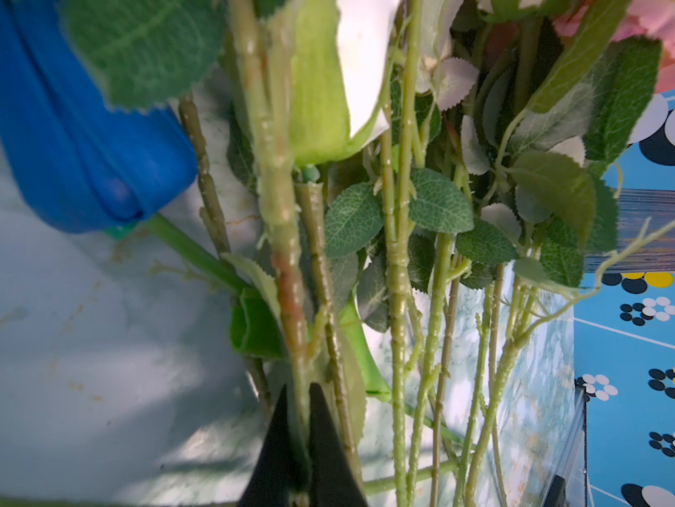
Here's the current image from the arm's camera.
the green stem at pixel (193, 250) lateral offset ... 3.1 cm to the left
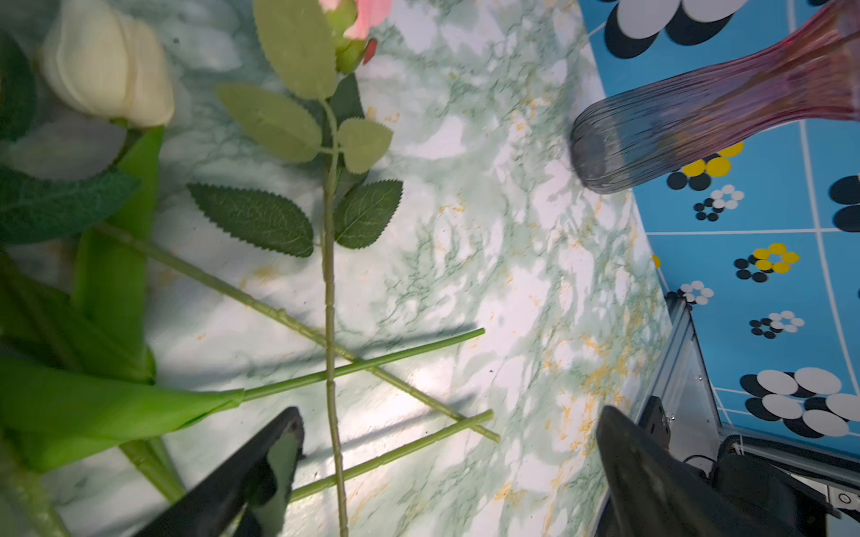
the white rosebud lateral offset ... 12.1 cm to the left
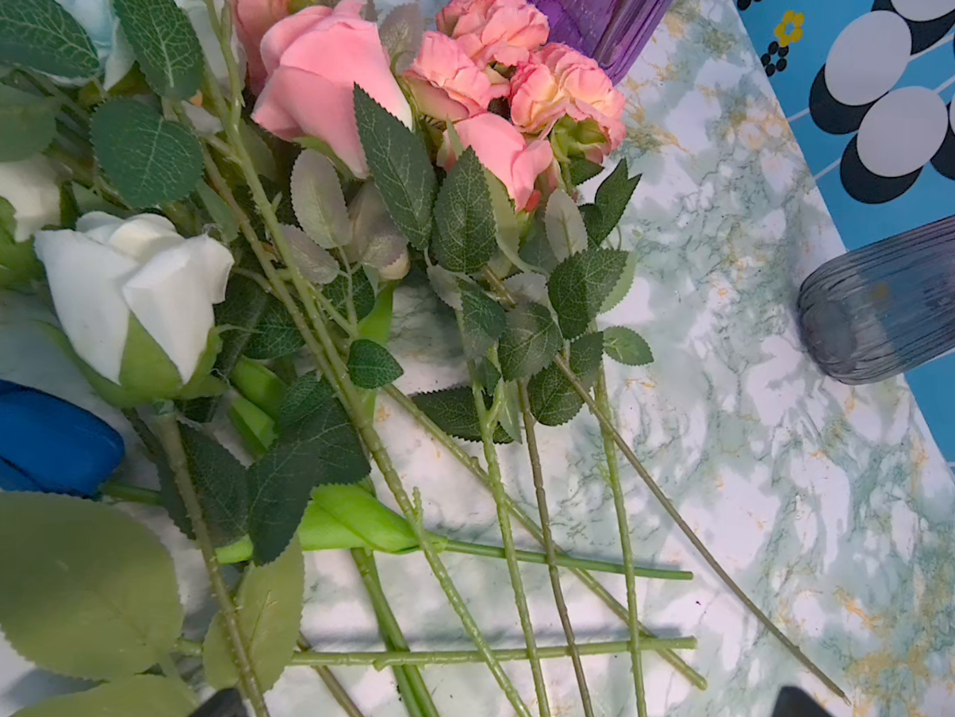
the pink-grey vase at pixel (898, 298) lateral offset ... 30.0 cm to the right
